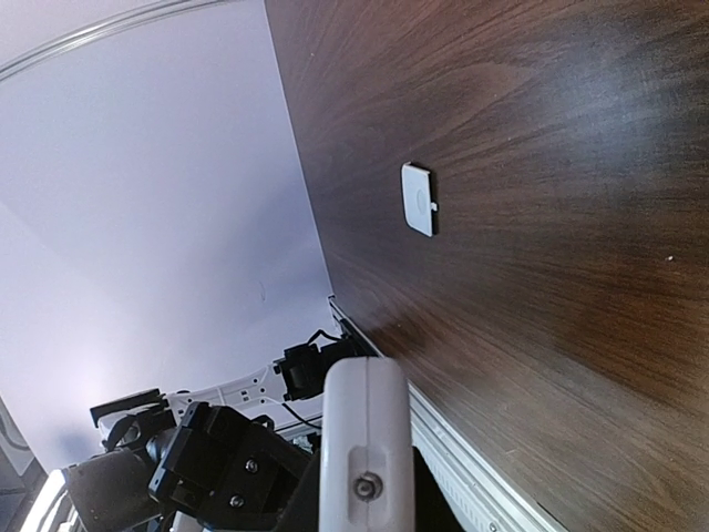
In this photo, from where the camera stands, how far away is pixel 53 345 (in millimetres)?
656

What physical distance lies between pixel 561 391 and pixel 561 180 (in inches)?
4.30

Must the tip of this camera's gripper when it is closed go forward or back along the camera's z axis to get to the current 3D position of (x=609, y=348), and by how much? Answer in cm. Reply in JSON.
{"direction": "forward", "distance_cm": 4.1}

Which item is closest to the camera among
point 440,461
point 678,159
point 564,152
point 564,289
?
point 678,159

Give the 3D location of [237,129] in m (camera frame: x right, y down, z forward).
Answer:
(-0.251, -0.277, 0.713)

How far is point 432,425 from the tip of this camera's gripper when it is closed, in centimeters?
33.0

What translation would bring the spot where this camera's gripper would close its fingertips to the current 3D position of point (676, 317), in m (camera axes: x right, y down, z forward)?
(0.110, -0.036, 0.006)

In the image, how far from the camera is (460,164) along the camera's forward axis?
0.689ft

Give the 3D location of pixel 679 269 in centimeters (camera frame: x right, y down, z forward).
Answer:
(10.8, 0.2, 9.4)

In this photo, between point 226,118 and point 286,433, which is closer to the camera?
point 226,118

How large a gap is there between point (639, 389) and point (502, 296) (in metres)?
0.10

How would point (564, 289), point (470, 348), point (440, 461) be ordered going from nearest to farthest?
point (564, 289)
point (470, 348)
point (440, 461)

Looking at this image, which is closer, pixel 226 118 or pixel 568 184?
pixel 568 184

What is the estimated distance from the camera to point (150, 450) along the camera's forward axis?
0.22 meters

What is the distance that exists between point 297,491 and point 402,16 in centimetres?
25.8

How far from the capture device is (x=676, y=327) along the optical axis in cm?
9.9

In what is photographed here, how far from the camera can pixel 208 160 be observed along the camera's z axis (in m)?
0.71

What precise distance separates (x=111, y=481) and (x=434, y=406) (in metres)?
0.30

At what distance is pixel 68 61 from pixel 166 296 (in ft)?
1.95

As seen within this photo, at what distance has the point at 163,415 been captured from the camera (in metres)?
0.27

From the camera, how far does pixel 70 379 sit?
26.63 inches

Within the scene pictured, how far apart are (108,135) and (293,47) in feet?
1.46

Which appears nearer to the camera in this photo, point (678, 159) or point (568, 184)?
point (678, 159)

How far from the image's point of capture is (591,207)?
0.420 feet

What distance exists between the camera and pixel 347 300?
654 mm

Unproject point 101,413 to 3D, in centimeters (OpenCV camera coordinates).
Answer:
(-36.5, 21.2, 41.5)

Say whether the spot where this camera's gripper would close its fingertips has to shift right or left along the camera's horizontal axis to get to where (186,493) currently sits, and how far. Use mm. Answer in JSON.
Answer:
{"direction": "left", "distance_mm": 94}
